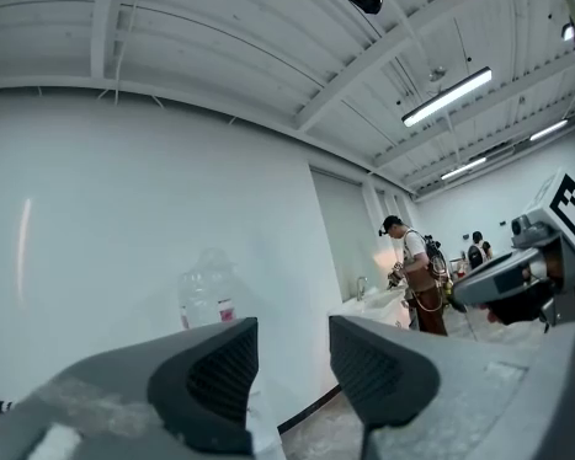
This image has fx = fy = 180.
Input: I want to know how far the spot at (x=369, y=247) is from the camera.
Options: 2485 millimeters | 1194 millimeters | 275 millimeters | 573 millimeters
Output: 2485 millimeters
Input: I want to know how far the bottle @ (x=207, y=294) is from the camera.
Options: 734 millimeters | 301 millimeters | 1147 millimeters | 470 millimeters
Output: 734 millimeters
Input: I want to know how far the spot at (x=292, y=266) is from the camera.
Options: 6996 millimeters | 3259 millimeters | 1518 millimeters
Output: 1518 millimeters
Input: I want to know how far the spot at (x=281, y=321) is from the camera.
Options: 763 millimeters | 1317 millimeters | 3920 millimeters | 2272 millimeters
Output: 1317 millimeters
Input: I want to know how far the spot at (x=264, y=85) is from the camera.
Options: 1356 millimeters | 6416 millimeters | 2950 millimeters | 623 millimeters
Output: 1356 millimeters
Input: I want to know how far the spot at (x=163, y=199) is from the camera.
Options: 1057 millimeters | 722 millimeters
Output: 1057 millimeters
